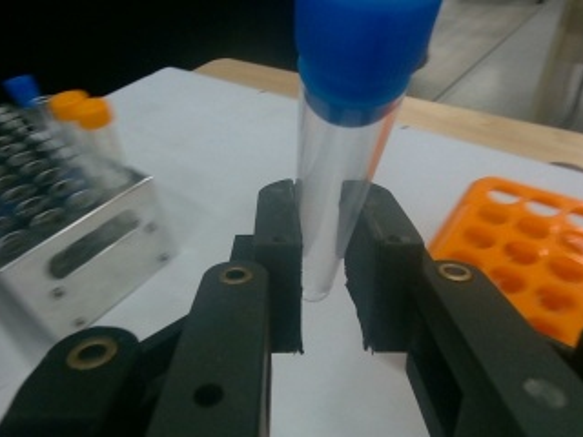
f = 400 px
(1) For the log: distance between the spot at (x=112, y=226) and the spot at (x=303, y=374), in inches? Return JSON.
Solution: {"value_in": 6.1}
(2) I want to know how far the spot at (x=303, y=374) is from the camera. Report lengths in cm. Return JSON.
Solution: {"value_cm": 22.8}
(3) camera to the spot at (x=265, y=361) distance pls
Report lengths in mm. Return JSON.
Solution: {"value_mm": 55}
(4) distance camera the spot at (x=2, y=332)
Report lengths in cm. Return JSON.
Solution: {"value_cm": 27.2}
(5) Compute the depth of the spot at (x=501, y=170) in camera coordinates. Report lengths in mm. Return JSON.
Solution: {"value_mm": 342}
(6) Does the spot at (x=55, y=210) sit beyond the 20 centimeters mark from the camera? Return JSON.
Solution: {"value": true}
